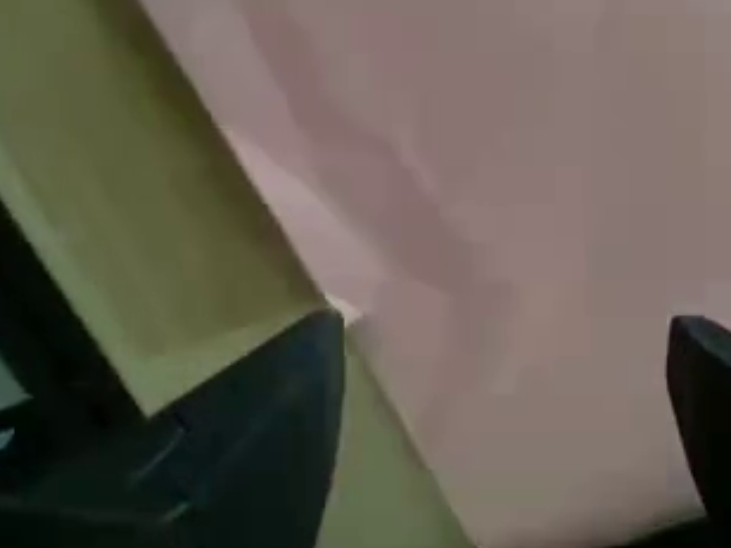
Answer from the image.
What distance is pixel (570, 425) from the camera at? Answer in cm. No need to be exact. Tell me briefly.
In this image, the depth of pixel (570, 425) is roughly 19 cm.

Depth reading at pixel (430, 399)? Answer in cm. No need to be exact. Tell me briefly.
From where the picture was taken, pixel (430, 399) is about 18 cm away.

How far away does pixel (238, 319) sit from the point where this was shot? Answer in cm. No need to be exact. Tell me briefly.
The estimated depth of pixel (238, 319) from the camera is 17 cm.

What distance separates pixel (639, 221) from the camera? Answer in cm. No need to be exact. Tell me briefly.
In this image, the depth of pixel (639, 221) is roughly 16 cm.

